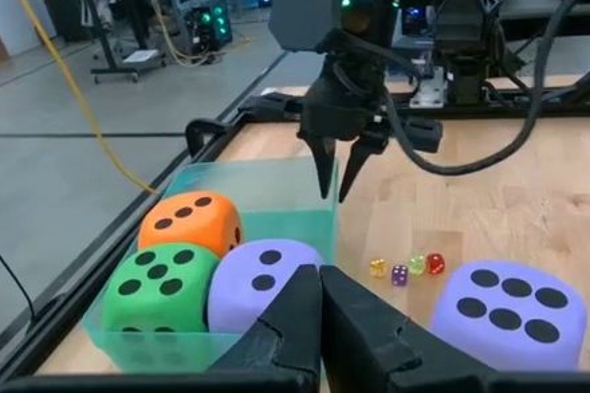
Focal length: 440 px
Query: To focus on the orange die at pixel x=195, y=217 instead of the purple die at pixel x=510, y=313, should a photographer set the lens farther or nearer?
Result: Farther
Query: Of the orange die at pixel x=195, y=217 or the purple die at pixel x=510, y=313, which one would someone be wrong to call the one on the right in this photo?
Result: The orange die
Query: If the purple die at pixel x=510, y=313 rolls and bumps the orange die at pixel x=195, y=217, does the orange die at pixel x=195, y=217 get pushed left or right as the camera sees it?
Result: Left
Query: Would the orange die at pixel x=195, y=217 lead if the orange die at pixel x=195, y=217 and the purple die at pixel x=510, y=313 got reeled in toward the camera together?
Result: No
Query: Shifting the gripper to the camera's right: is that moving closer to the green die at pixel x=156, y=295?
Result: No
